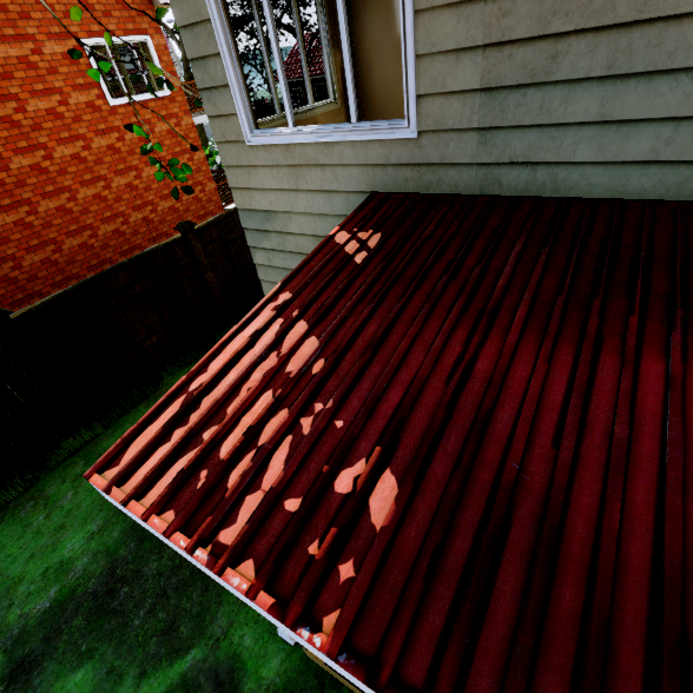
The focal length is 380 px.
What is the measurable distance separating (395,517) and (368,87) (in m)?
6.64

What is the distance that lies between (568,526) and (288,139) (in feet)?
13.1

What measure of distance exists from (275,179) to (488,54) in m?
2.42

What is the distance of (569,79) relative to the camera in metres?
2.49

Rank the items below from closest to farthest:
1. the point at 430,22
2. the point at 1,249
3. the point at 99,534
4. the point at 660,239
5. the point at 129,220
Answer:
the point at 660,239 → the point at 430,22 → the point at 99,534 → the point at 1,249 → the point at 129,220

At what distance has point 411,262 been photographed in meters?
2.75

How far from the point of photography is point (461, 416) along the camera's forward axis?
1.75 meters

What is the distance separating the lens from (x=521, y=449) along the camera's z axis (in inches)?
61.0

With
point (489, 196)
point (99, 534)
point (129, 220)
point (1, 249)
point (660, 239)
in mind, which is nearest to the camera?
point (660, 239)

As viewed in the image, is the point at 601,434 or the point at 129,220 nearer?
the point at 601,434

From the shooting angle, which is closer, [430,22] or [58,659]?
[430,22]

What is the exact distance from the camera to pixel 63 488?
603cm

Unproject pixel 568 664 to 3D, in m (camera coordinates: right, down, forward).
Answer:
(0.66, 0.94, 1.08)

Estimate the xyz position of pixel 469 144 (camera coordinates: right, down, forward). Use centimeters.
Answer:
(99, -162, 302)

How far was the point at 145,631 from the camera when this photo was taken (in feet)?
13.9

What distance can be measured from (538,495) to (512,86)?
9.04 ft

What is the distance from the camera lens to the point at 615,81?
2.37 meters

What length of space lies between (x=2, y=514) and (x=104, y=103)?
10238 mm

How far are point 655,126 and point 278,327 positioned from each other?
276 cm

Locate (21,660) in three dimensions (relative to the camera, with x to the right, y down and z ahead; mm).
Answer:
(-3560, 3456, 4197)

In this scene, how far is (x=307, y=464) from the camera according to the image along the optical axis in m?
1.76

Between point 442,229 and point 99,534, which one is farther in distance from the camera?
point 99,534

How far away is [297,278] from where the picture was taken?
2.93 meters
